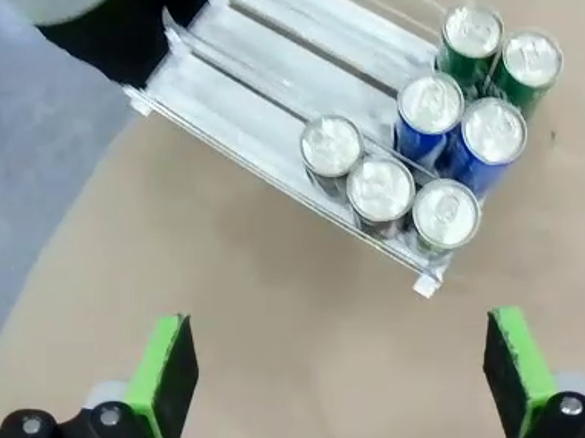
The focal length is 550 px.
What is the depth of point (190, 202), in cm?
56.0
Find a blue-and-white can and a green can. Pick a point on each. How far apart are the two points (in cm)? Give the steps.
Blue-and-white can: at (433, 99), depth ≈ 42.5 cm
Green can: at (472, 25), depth ≈ 44.0 cm
Gap in the image plane ≈ 7.5 cm
Depth gap = 44.0 - 42.5 = 1.5 cm
Total distance = √(gap in the image plane² + depth gap²) = √(7.5² + 1.5²) = 7.6 cm
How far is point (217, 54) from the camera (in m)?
0.600
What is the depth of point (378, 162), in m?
0.431
